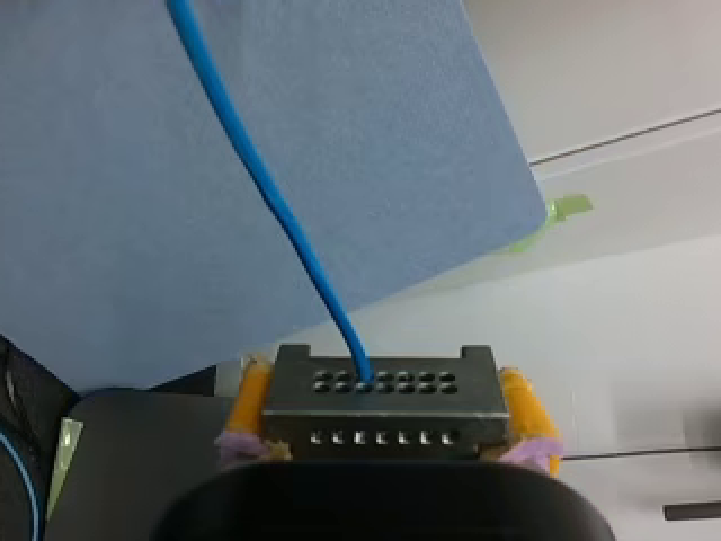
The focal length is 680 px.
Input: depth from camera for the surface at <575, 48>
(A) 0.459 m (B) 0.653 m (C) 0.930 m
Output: B
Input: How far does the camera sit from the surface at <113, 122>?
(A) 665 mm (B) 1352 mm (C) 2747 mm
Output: A
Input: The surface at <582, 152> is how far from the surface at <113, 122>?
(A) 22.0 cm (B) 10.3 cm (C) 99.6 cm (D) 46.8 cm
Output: D
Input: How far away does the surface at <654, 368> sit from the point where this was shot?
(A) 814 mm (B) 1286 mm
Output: A
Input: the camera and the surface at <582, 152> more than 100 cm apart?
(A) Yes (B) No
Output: B
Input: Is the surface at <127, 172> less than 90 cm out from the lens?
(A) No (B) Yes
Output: B
